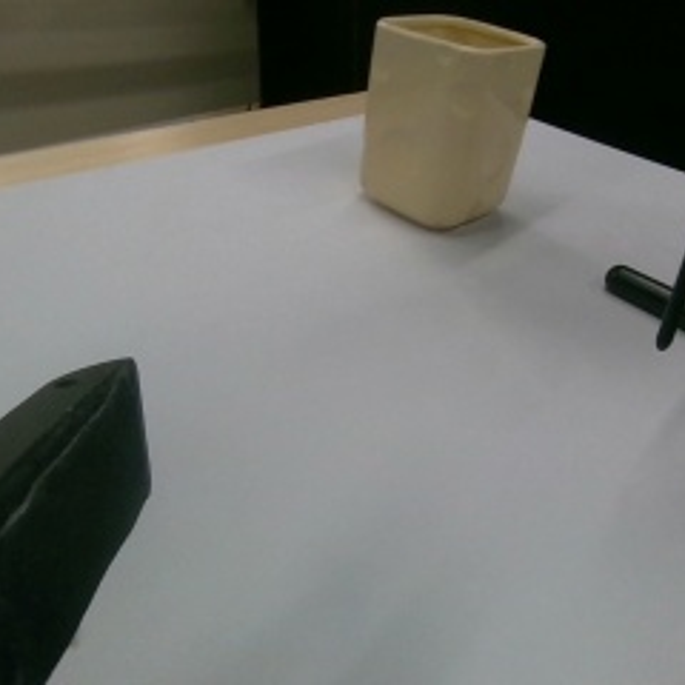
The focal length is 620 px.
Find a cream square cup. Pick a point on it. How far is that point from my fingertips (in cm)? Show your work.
Where the fingertips would meet: at (419, 384), depth ≈ 11.4 cm
Cream square cup: at (455, 67), depth ≈ 32.8 cm
Forward = object depth - fingertip depth = 32.8 - 11.4 = 21.4 cm
Right of the fingertips ≈ 3.8 cm
Down from the fingertips ≈ -15.4 cm
Straight-line distance = sqrt(forward^2 + right^2 + down^2) = sqrt(21.4^2 + 3.8^2 + (-15.4)^2) = 26.6 cm
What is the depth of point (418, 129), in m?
0.357
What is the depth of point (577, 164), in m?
0.521
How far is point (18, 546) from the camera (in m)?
0.063
